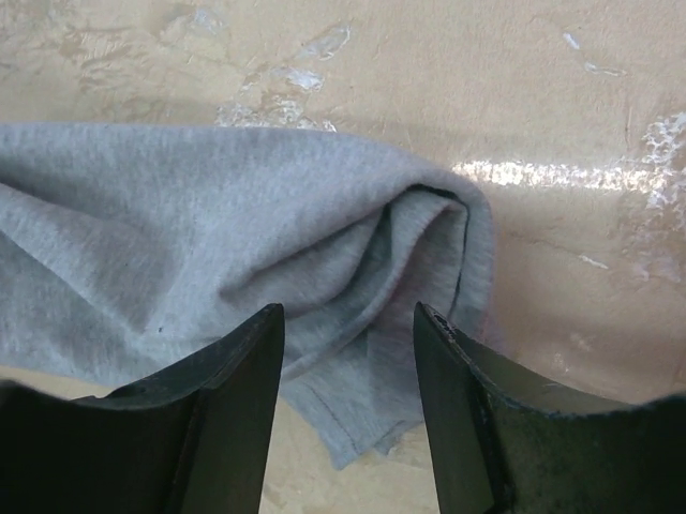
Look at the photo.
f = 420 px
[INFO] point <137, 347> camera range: 0.185m
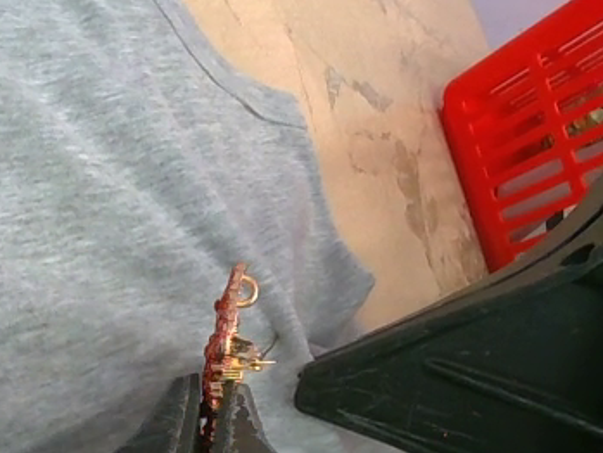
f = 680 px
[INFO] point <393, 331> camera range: 0.184m
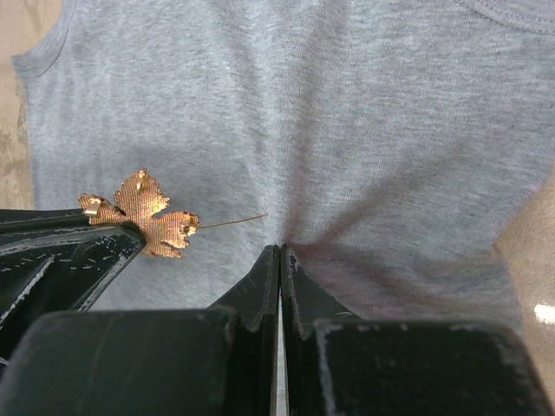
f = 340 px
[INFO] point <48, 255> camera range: 0.137m
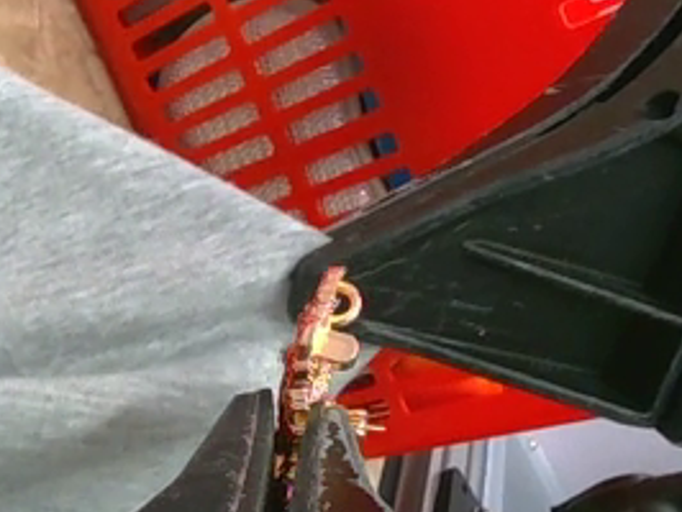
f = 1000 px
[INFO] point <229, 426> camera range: 0.128m
